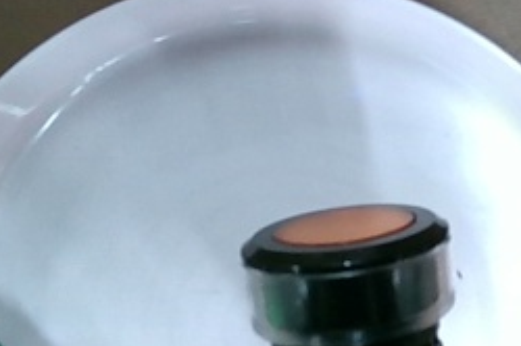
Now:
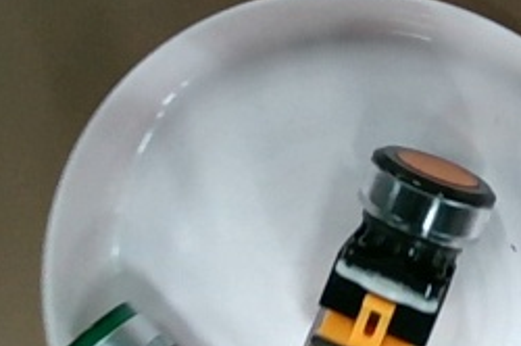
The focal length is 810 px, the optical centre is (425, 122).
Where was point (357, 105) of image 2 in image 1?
[282, 110]
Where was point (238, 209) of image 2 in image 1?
[136, 229]
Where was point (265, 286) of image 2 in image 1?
[166, 318]
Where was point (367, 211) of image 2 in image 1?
moved
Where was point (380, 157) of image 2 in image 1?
moved
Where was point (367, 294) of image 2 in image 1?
moved
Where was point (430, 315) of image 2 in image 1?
moved
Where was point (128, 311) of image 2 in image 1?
out of view
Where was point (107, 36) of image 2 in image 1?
out of view
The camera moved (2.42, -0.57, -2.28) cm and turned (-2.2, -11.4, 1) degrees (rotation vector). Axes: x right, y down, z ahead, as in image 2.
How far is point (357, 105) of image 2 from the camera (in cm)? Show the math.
Match in image 1: (282, 110)
Lens distortion: small
Without the rotation = (282, 110) rotated by (2.2, 11.4, -1) degrees = (444, 80)
Disparity in x = 444 - 357 = 87 px
Pixels from centre = 444 - 425 = 19 px
Depth = (focal length * move right - pixels from centre * move ahead) / disparity = (810 * 2.42 - 19 * (-2.28)) / 87 = (1960.2 - (-43.32)) / 87 = 2003.52 / 87 = 23.0 cm
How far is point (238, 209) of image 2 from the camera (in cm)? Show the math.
Match in image 1: (136, 229)
Lens distortion: small
Without the rotation = (136, 229) rotated by (2.2, 11.4, -1) degrees = (310, 196)
Disparity in x = 310 - 238 = 72 px
Pixels from centre = 310 - 425 = -115 px
Depth = (focal length * move right - pixels from centre * move ahead) / disparity = (810 * 2.42 - (-115) * (-2.28)) / 72 = (1960.2 - 262.2) / 72 = 1698 / 72 = 23.6 cm
